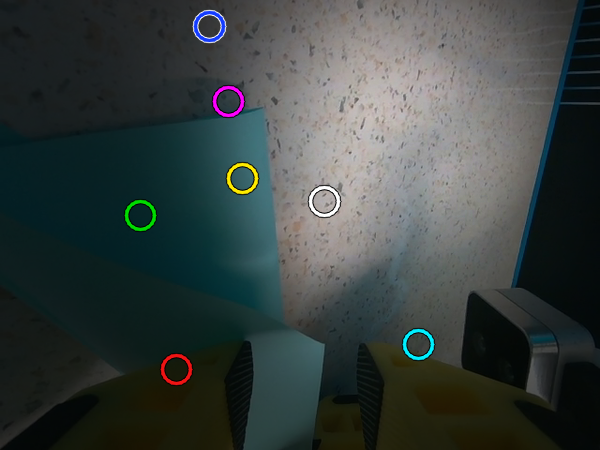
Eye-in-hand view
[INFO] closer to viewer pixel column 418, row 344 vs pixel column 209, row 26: Pixel column 209, row 26
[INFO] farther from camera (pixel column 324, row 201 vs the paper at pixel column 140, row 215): Pixel column 324, row 201
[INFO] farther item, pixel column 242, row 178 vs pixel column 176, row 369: Pixel column 242, row 178
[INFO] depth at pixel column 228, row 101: 102 mm
